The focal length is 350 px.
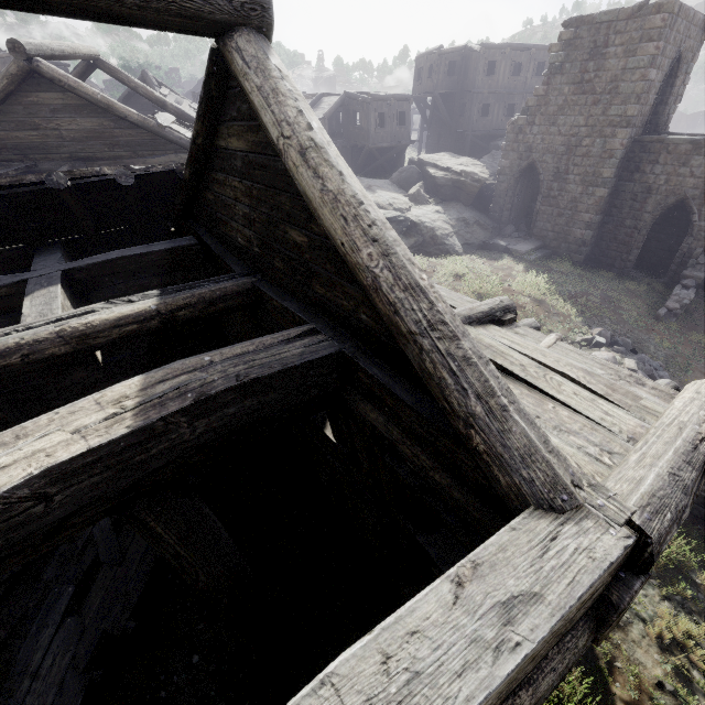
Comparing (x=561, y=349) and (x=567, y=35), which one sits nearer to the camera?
(x=561, y=349)

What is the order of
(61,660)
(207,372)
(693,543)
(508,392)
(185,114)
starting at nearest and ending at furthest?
1. (508,392)
2. (207,372)
3. (61,660)
4. (693,543)
5. (185,114)

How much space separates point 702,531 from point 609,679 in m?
4.77

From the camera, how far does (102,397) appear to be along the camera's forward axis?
2.69m

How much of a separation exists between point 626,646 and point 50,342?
9.99 m

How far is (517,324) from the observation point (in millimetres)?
4352

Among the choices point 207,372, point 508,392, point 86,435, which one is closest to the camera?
point 508,392

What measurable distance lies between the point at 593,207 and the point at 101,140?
21.2 m

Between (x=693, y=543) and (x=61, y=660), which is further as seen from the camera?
(x=693, y=543)

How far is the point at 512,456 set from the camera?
198cm

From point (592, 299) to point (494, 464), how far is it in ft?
54.8

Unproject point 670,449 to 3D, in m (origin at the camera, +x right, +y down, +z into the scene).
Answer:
(2.10, 0.64, 2.33)

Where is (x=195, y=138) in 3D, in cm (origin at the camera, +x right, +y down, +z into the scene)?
(-216, -295, 486)

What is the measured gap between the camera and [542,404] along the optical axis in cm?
294

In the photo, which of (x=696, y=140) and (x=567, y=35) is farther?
(x=567, y=35)

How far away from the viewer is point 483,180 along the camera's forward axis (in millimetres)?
20422

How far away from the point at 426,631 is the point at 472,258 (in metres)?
19.0

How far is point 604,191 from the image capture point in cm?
1728

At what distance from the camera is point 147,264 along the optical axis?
5742mm

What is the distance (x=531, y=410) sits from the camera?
9.39 feet

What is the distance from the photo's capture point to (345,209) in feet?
8.82

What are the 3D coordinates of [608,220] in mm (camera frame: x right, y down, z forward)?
(13475, -6926, 18547)

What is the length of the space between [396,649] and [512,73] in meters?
40.4
